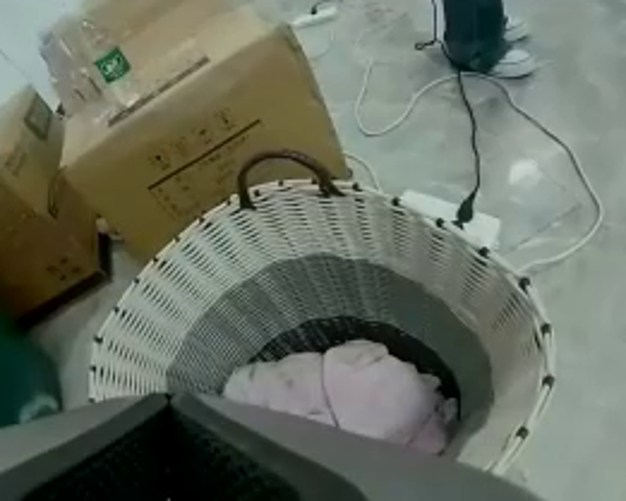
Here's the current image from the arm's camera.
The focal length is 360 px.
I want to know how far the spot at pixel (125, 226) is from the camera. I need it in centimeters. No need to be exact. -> Approx. 72 cm
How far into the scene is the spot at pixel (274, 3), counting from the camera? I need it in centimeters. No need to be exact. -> Approx. 200 cm
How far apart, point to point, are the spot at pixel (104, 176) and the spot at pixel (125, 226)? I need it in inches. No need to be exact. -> Approx. 5 in
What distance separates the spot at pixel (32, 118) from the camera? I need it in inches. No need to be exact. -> Approx. 34 in
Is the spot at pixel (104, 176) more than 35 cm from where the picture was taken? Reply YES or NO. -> YES
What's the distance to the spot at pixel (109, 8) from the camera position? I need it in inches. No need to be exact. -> Approx. 30 in
